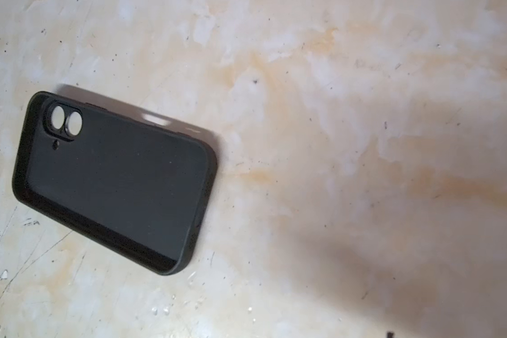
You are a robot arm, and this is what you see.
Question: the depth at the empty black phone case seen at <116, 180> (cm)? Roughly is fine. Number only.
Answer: 19

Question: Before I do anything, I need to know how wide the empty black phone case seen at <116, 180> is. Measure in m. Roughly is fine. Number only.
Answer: 0.08

